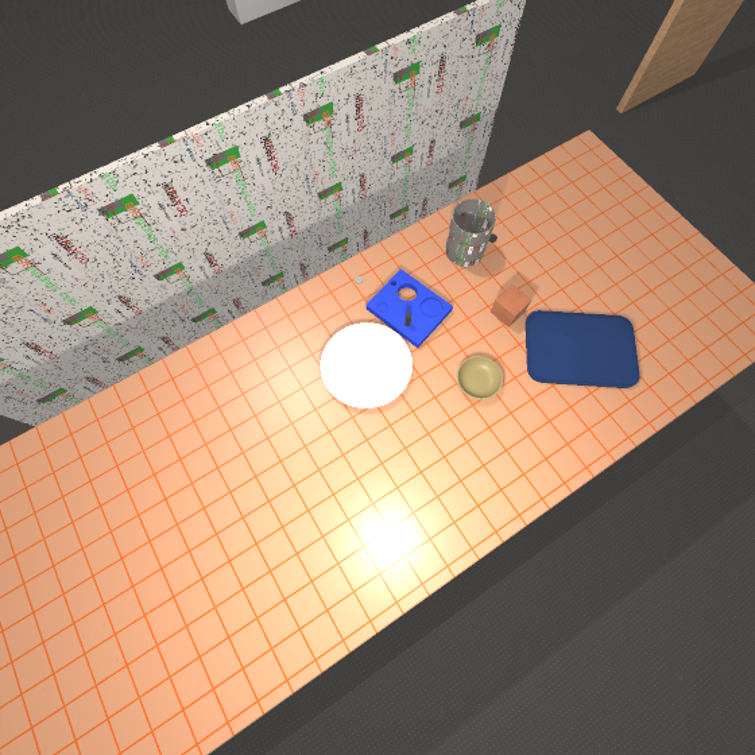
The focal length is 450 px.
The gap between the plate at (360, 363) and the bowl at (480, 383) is 9 cm.
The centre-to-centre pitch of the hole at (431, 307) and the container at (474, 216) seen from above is 18 cm.
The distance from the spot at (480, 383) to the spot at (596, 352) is 25 cm.
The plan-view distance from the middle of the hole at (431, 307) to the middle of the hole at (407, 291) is 6 cm.
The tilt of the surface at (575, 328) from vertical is 90°.
